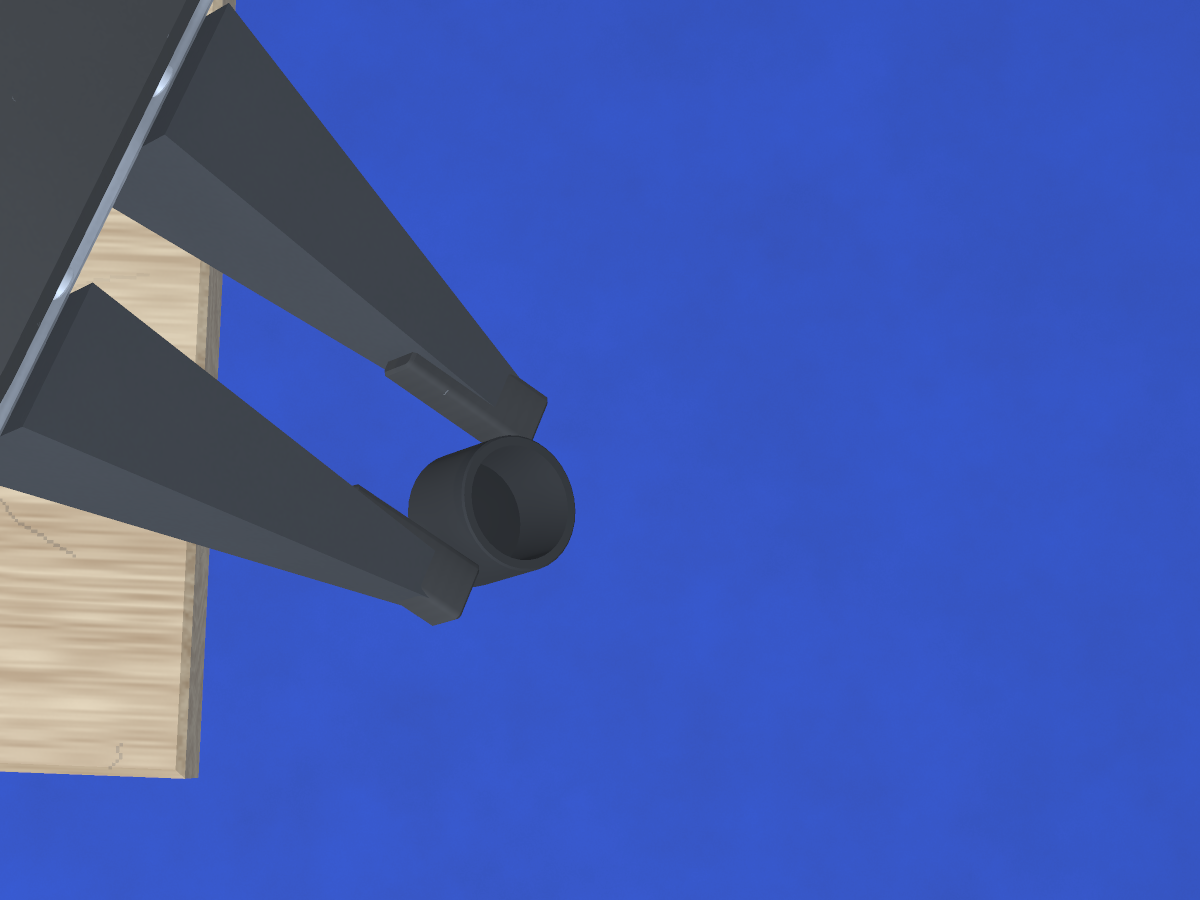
<question>In this image, which is closer: the point at (400,741) or the point at (156,1)? Answer in JSON.</question>
<answer>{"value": "point at (156,1)"}</answer>
<question>How far away does the cap at (497,506) sit from the point where this was shot, in centimetres? Answer in JSON.</question>
<answer>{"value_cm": 52.8}</answer>
<question>quick q: the point at (106,184) farther from cam than the point at (278,596)? Answer in JSON.</question>
<answer>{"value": false}</answer>
<question>Compare the depth of the point at (106,228) and the point at (291,111). Which is farther? Answer in JSON.</question>
<answer>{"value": "point at (106,228)"}</answer>
<question>Please compute the straight-line distance between the cap at (497,506) and the point at (156,1). In centimetres, please. Answer in JSON.</question>
<answer>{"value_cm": 9.7}</answer>
